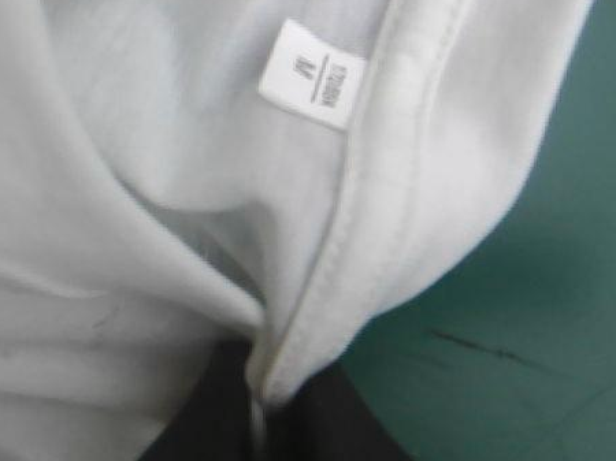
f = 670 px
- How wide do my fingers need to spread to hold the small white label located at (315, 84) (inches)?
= 0.5
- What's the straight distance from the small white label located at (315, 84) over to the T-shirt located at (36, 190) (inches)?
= 1.6
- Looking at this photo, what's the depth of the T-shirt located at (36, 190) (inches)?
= 3.5
